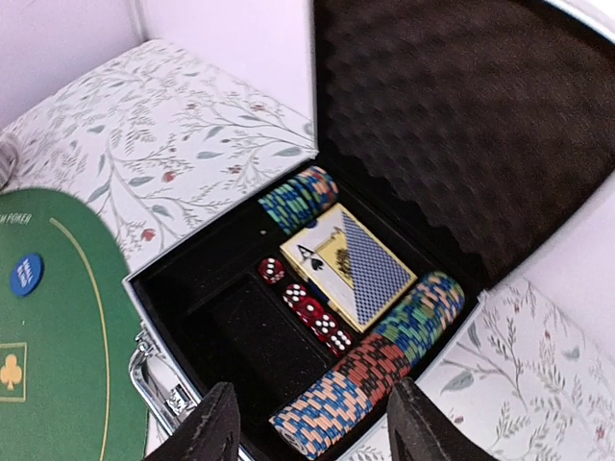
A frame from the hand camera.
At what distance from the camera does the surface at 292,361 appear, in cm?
22.7

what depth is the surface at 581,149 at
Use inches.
4.0

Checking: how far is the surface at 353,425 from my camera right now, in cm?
17.8

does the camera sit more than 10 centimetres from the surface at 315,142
yes

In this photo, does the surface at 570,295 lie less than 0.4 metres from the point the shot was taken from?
yes

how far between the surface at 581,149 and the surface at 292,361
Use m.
0.222

